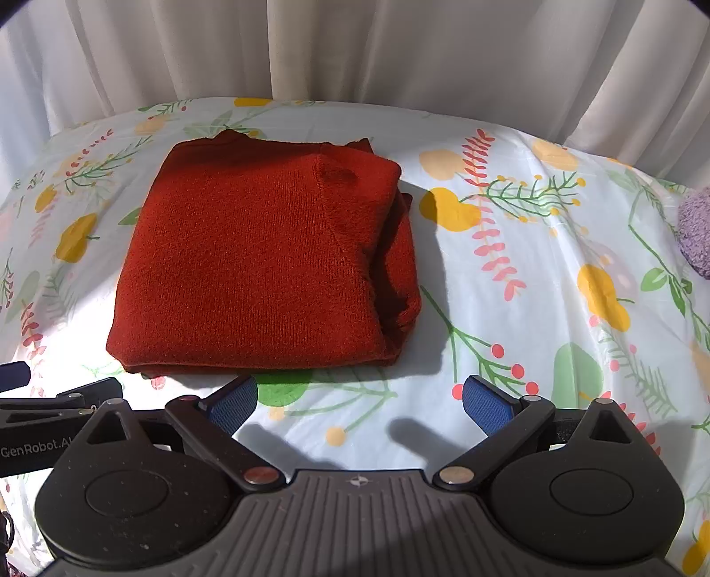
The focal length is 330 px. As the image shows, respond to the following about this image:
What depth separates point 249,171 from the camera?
0.267 m

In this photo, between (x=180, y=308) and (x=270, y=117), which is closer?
(x=180, y=308)

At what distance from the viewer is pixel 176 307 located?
19.5cm

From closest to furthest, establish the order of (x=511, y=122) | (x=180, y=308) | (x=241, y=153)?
1. (x=180, y=308)
2. (x=241, y=153)
3. (x=511, y=122)

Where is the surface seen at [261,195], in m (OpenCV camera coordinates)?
(-0.081, -0.081, 0.248)

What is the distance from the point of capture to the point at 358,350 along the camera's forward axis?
20.3 cm

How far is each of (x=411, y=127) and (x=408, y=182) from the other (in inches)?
4.55

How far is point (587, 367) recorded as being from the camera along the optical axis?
0.235m

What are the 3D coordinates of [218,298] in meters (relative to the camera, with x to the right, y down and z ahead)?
(-0.095, 0.001, 0.202)

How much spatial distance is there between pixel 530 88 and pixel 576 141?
13.4 centimetres

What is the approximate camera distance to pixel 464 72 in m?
0.396

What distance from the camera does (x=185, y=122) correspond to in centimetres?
38.9

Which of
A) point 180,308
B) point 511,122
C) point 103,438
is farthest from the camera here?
point 511,122

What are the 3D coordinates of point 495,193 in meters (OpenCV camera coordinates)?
(0.147, -0.115, 0.336)

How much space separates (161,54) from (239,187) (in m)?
0.408

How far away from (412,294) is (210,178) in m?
0.195

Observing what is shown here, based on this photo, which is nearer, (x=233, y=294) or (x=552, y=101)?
(x=233, y=294)

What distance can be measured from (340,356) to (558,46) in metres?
0.505

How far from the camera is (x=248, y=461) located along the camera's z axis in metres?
0.061

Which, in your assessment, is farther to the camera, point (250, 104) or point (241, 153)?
point (250, 104)

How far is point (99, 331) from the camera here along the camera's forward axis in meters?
0.232

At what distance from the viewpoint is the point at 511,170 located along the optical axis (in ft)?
1.185

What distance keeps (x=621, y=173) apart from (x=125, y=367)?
67.7cm
